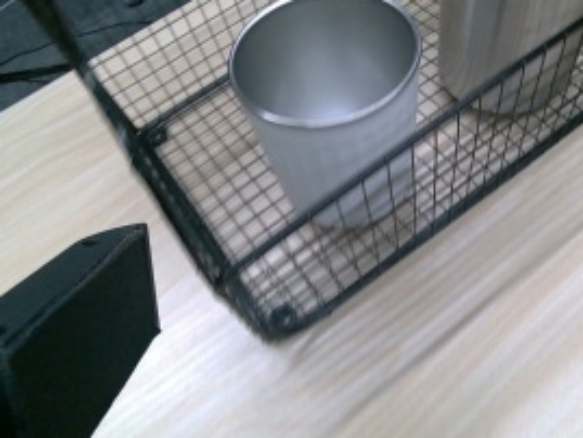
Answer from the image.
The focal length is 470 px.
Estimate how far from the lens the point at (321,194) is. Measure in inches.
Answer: 9.5 inches.
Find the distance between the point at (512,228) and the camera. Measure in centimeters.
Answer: 26.3 centimeters.
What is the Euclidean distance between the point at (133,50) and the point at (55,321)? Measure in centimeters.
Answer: 41.0 centimeters.
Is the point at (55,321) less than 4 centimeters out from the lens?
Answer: No.
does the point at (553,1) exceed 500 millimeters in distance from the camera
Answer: No.
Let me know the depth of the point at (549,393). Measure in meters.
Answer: 0.218 meters.
